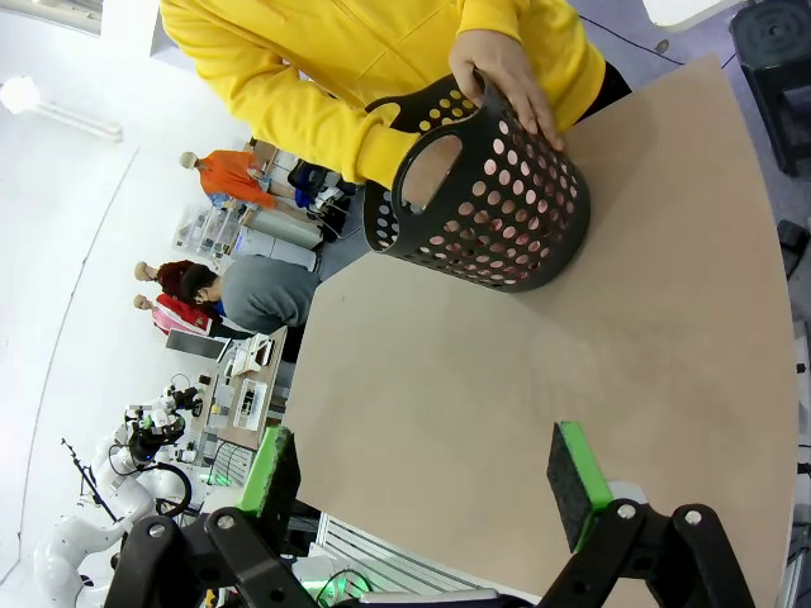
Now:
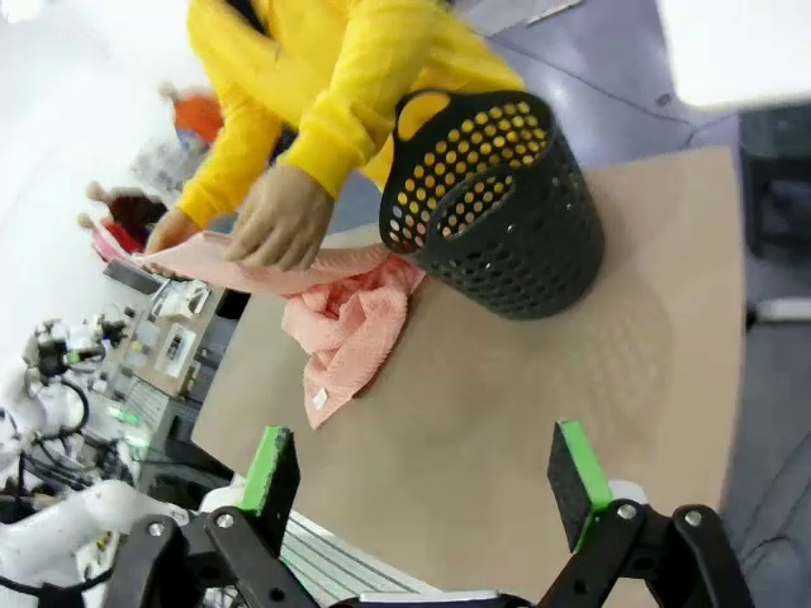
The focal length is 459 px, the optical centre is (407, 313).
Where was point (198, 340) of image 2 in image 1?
[270, 390]
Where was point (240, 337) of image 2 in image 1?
[298, 373]
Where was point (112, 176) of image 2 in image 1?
[157, 254]
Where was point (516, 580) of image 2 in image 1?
hidden
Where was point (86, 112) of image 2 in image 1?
[118, 199]
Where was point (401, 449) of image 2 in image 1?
[455, 448]
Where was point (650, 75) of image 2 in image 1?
[644, 25]
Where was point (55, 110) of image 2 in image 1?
[87, 205]
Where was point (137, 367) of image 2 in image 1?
[220, 430]
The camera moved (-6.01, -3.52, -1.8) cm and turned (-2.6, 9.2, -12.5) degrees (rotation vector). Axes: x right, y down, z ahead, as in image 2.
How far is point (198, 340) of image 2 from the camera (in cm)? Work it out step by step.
Same point in image 1: (270, 390)
Lens distortion: too large to triangulate
Estimated depth ≈ 189.6 cm
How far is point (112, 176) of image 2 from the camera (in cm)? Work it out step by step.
Same point in image 1: (157, 254)
Lens distortion: too large to triangulate
Estimated depth ≈ 389.5 cm
